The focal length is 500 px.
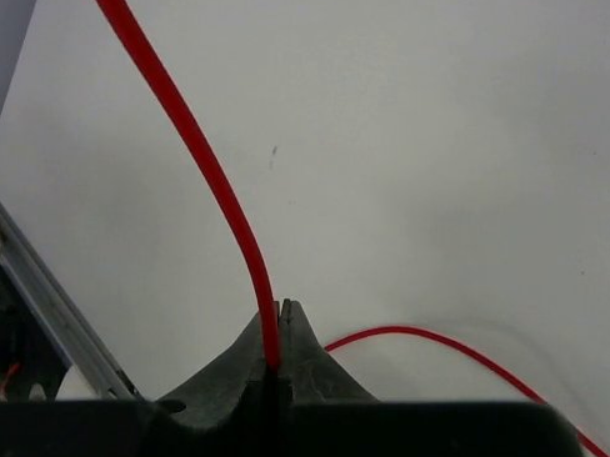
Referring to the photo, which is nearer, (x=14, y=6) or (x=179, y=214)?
(x=179, y=214)

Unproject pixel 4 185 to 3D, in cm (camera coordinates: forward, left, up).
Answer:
(53.7, 33.0, 4.7)

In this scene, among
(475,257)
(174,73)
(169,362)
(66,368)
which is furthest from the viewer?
(66,368)

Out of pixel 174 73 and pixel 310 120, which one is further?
pixel 174 73

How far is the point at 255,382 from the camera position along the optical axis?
84 millimetres

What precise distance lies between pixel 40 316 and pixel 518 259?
400 mm

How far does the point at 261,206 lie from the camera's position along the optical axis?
28.3 cm

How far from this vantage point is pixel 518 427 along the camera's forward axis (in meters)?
0.032

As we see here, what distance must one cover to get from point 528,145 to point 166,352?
0.808ft

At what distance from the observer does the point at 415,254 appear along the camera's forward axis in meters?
0.219

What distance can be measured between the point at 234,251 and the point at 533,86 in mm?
177

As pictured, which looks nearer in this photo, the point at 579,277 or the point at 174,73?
the point at 579,277

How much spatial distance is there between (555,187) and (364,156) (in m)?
0.089

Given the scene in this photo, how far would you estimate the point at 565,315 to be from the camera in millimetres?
178

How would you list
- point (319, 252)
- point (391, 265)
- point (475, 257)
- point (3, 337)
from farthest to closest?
1. point (3, 337)
2. point (319, 252)
3. point (391, 265)
4. point (475, 257)

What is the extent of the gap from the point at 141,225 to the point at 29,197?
0.683 ft

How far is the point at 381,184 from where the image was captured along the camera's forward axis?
0.769 feet

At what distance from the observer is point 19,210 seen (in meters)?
0.502

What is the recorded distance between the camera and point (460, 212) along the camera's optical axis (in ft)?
0.684

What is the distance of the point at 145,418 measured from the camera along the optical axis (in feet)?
0.107

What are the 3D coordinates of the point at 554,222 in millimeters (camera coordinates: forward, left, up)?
(185, -93, 2)

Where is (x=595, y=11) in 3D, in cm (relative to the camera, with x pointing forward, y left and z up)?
(18.7, -10.8, 8.1)

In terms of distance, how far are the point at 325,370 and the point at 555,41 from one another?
0.171m
